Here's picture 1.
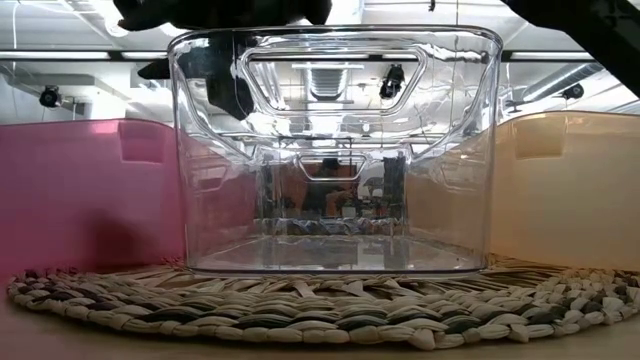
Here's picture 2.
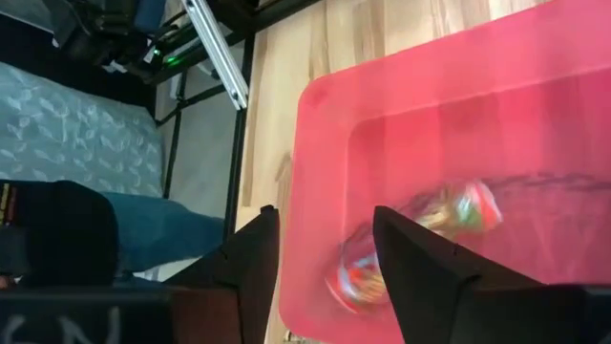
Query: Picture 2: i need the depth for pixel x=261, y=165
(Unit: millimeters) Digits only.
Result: 361
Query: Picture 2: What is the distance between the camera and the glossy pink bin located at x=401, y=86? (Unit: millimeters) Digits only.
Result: 241
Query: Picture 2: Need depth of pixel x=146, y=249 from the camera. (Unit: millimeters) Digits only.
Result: 669
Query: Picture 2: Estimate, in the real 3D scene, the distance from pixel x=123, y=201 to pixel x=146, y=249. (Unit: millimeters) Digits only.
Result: 117
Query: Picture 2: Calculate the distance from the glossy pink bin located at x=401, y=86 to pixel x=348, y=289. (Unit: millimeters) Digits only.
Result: 161
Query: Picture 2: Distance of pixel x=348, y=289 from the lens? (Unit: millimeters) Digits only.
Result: 237
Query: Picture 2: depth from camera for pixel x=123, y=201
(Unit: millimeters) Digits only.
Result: 672
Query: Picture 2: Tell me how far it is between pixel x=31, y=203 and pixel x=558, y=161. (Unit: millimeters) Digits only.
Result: 731
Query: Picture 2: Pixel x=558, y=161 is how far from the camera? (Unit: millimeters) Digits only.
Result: 192
